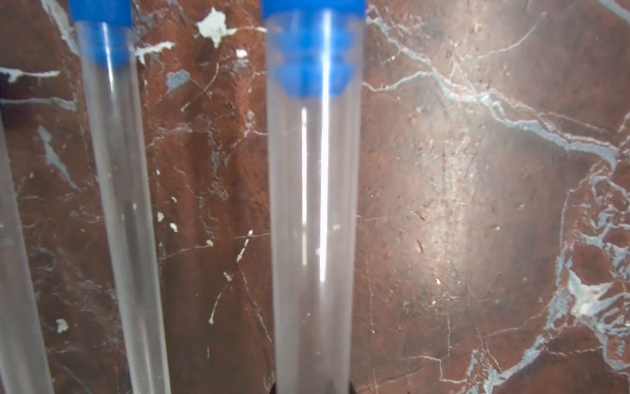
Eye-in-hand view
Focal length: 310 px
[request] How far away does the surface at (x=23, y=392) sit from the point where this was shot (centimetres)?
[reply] about 12.4 cm
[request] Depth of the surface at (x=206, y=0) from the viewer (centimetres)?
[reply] about 10.5 cm
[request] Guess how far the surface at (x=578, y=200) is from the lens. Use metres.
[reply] about 0.121 m
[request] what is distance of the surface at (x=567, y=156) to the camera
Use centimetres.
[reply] about 11.8 cm
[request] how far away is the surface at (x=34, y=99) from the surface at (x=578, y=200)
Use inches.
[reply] about 8.0 in
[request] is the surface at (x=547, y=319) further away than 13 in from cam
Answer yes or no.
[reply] no
